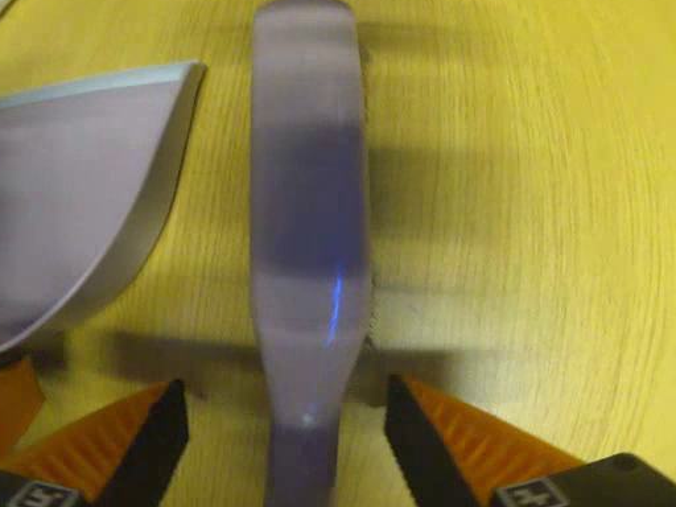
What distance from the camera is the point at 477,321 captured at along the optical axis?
165mm

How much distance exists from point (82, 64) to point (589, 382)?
311 mm

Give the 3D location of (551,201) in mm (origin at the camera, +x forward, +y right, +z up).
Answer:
(169, 95, 24)

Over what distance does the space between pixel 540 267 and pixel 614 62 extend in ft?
0.447

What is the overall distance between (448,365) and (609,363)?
0.276ft

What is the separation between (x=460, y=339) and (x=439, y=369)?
16 mm

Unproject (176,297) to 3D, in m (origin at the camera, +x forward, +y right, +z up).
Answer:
(0.164, -0.066, -0.021)

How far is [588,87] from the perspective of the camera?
16.9 cm

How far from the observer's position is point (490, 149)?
0.170m

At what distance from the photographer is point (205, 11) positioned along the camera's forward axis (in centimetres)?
17.2

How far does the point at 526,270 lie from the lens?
0.167 metres

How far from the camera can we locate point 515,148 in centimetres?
17.0

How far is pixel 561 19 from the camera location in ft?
0.562

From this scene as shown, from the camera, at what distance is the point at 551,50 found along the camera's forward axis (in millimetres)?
171

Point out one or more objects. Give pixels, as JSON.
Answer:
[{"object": "dustpan", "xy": [23, 197]}, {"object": "broom", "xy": [308, 185]}]
